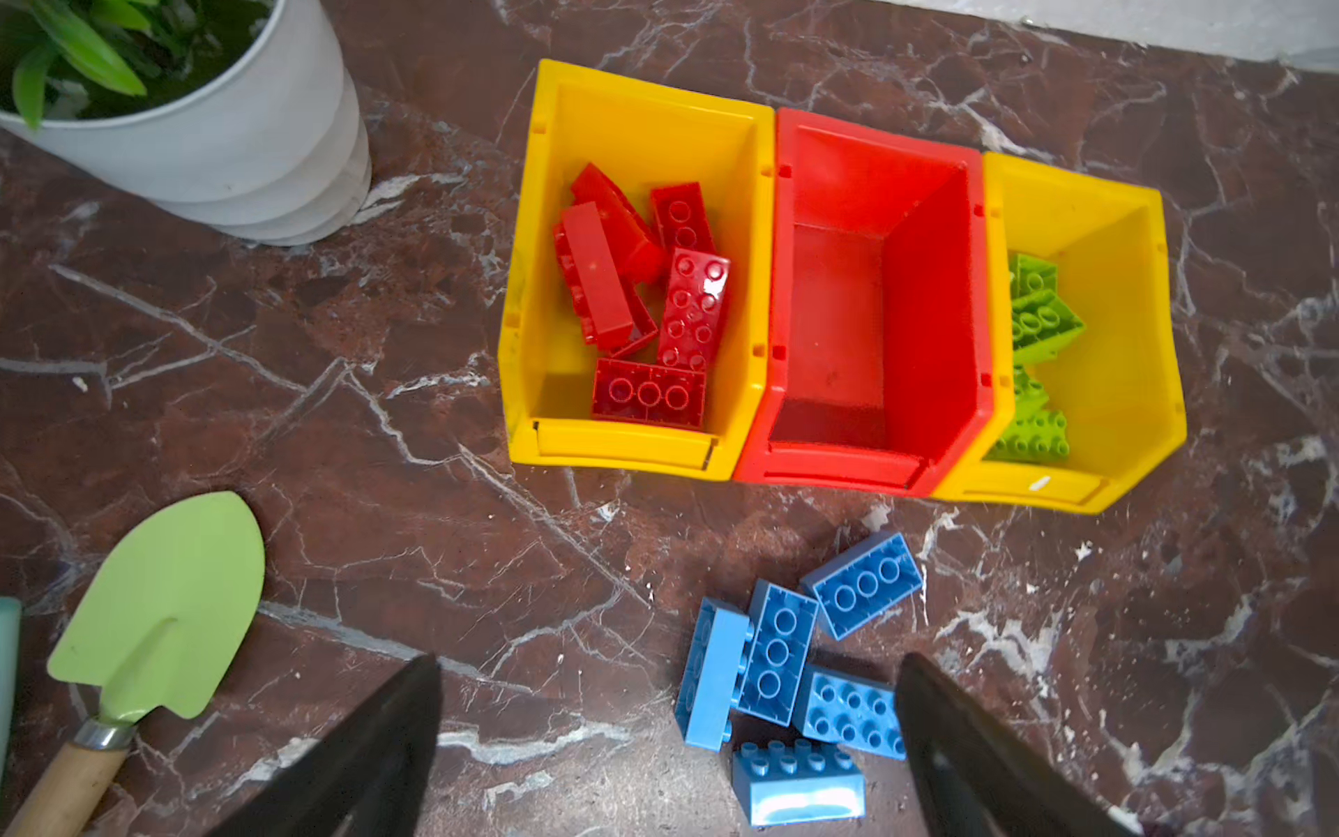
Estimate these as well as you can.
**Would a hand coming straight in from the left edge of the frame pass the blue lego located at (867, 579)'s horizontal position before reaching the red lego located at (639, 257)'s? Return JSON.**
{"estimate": "no"}

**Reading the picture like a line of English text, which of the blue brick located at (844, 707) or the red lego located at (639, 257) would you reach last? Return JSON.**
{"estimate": "the blue brick"}

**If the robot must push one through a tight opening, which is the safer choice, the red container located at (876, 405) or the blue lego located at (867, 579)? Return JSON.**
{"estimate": "the blue lego"}

